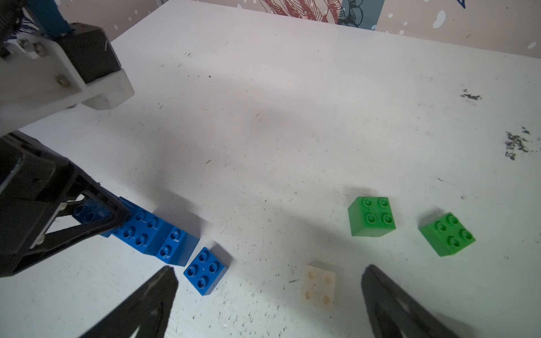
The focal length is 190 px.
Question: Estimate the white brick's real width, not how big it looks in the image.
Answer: About 3.1 cm

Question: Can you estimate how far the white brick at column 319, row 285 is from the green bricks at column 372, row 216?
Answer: About 8.3 cm

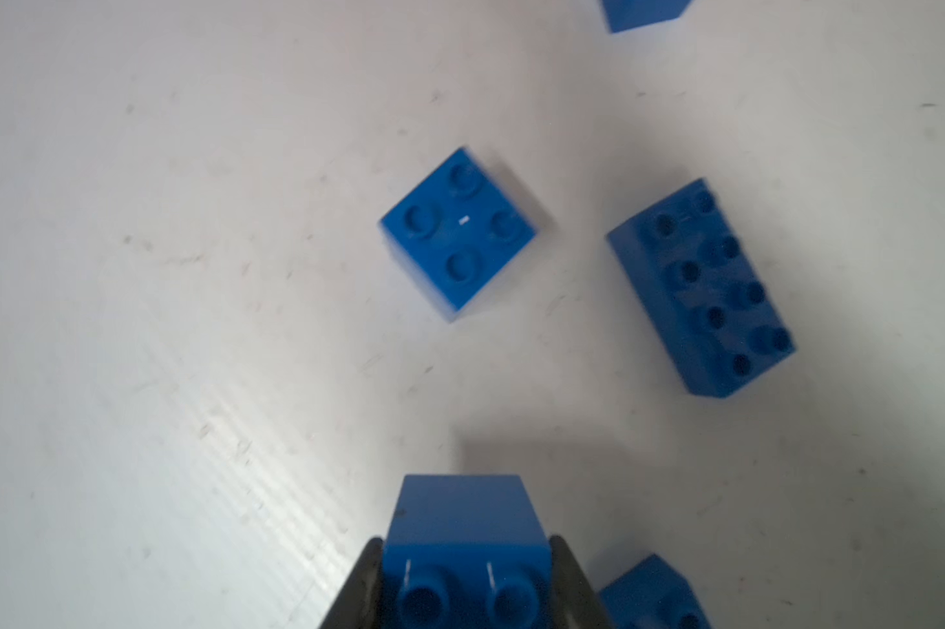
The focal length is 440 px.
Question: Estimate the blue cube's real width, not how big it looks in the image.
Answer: About 3.2 cm

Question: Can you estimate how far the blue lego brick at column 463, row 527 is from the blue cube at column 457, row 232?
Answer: About 6.8 cm

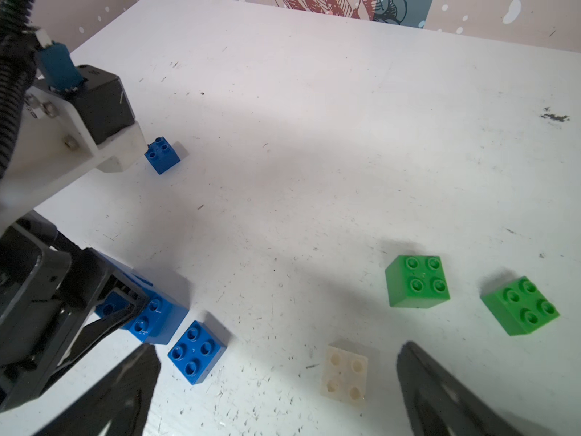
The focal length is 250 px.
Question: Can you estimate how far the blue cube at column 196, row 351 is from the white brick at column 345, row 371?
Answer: About 11.6 cm

